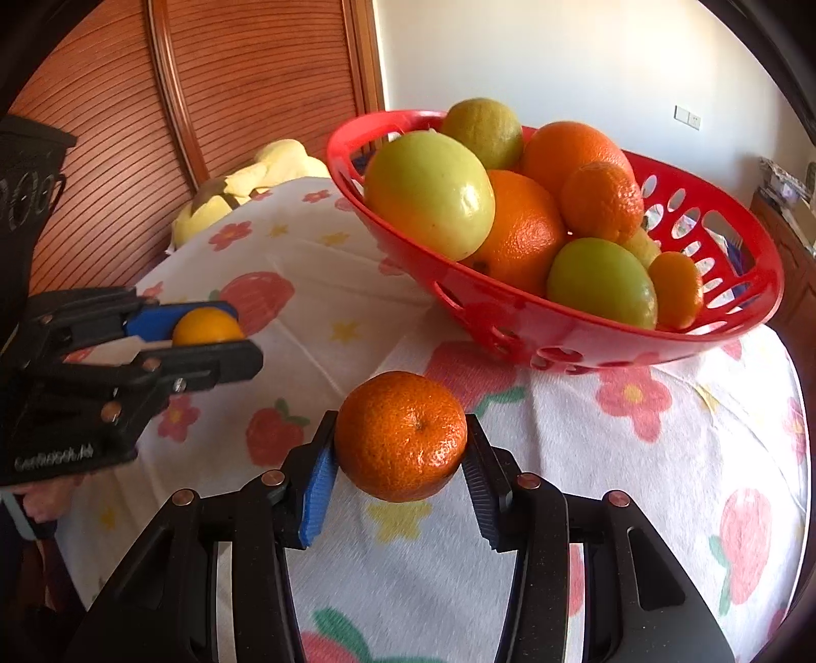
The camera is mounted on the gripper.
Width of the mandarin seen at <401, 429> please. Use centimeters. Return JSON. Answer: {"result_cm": 4.3}
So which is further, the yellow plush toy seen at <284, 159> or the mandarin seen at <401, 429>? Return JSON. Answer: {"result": "yellow plush toy"}
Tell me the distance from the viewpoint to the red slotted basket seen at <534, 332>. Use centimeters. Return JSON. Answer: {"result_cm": 8.6}
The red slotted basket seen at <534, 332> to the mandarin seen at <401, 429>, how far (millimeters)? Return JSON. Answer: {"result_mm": 49}
